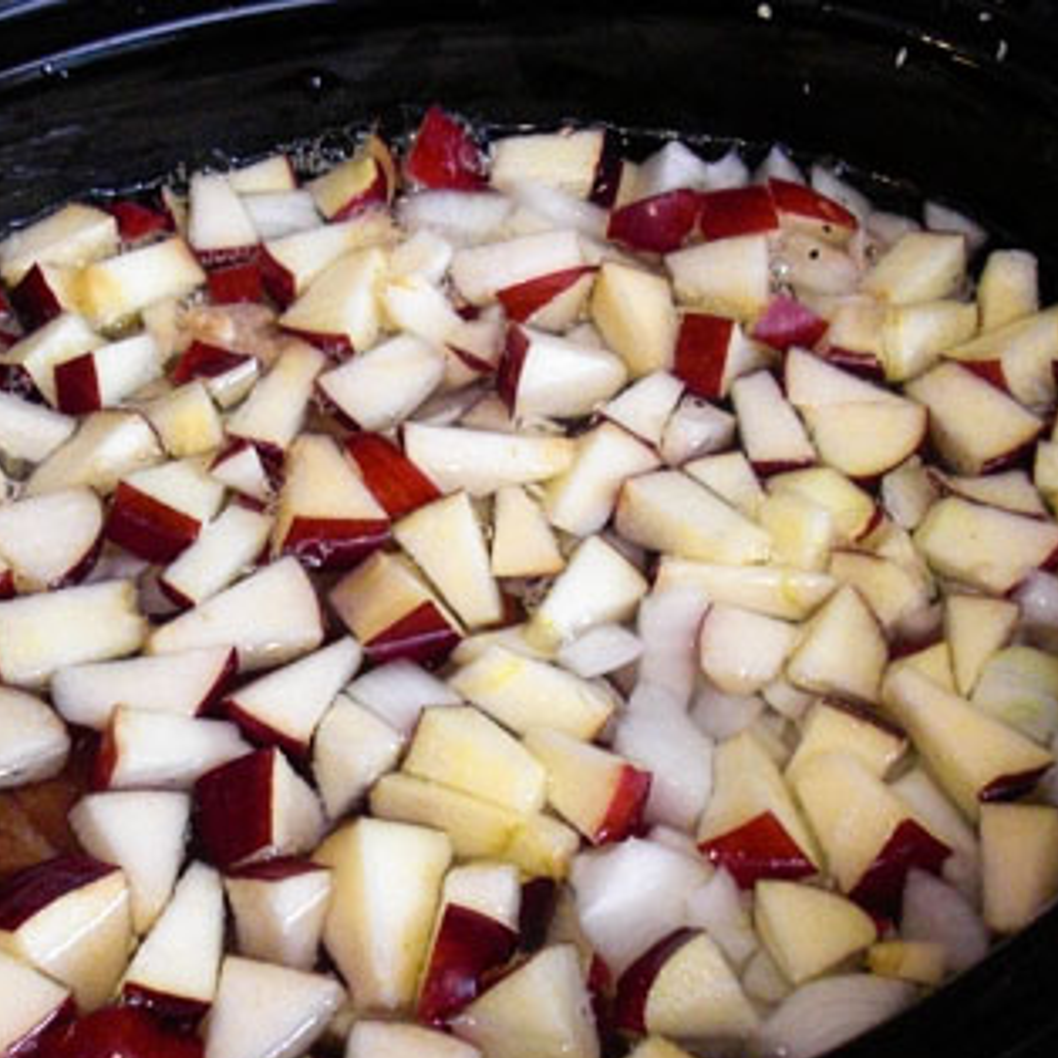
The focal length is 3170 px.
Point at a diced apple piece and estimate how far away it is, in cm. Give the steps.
Location: (382, 908)
Edge pixels: (375, 1009), (385, 820)
Span in pixels = sqrt((385 - 375)**2 + (1009 - 820)**2) = 189 px
Physical span ~ 2.8 cm
Distance from the camera = focal length * physical span / span in pixels = 3170 * 2.8 / 189 = 47.0 cm
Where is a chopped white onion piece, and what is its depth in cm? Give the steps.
Location: (823, 1019)
Edge pixels: (746, 1056), (911, 985)
Span in pixels = sqrt((911 - 746)**2 + (1056 - 985)**2) = 180 px
Physical span ~ 2.6 cm
Distance from the camera = focal length * physical span / span in pixels = 3170 * 2.6 / 180 = 45.8 cm
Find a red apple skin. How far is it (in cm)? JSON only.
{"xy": [119, 1052], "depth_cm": 45.8}
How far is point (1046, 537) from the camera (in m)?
0.525
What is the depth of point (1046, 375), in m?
0.561
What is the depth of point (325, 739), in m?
0.506
